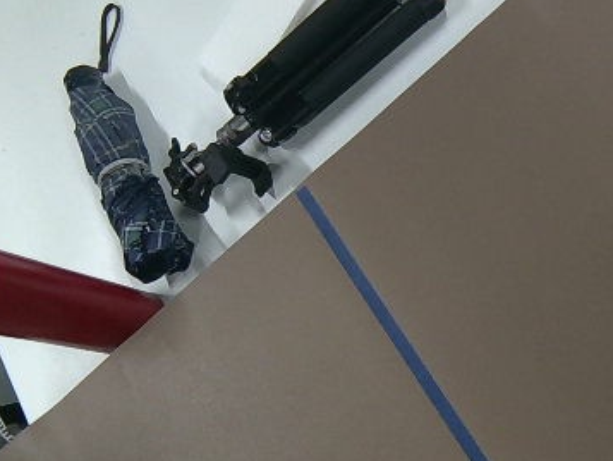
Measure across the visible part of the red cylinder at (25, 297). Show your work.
Actual span: about 6.0 cm
Edges: (16, 336), (35, 261)
Span in the image = sqrt((35 - 16)^2 + (336 - 261)^2) = 77 px
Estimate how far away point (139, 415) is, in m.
0.624
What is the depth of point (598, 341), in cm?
49.8
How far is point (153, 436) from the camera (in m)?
0.616
